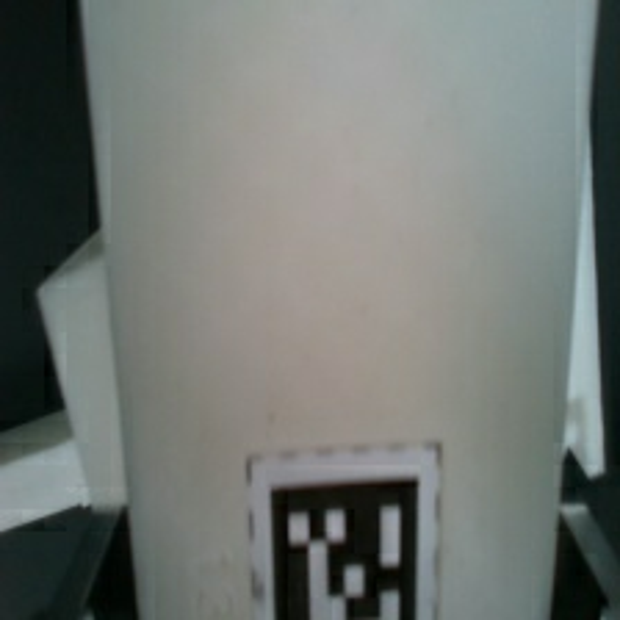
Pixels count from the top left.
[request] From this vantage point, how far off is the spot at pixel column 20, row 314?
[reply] 24.2 centimetres
